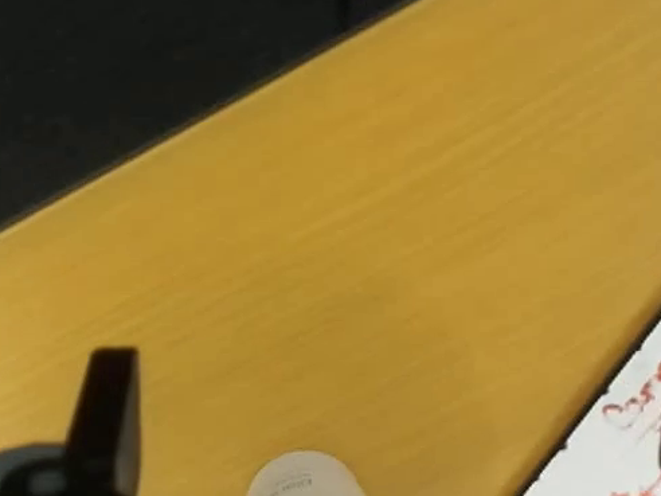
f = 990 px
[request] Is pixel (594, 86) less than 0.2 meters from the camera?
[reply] nope
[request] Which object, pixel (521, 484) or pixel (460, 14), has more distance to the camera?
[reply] The more distant is pixel (521, 484).
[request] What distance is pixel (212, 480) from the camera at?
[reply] Around 0.502 meters.
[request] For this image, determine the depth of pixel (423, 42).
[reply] It's roughly 0.456 meters from the lens.
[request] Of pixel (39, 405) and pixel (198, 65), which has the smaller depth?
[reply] It looks like pixel (39, 405) is nearer.
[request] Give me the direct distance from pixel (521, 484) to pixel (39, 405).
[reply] Roughly 0.252 meters.
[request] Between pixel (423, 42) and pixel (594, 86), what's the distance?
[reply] Close to 0.083 meters.
